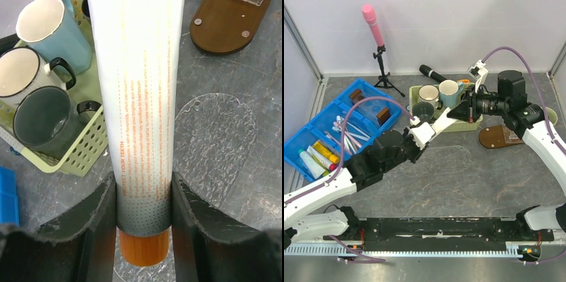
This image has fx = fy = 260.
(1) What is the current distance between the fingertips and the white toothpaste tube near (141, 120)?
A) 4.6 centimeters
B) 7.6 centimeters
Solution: A
